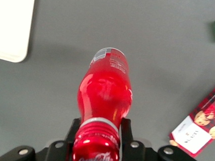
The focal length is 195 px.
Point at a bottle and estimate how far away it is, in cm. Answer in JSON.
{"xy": [104, 88], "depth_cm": 16.9}
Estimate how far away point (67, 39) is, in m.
0.512
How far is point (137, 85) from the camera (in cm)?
54.5
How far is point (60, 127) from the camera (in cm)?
58.8
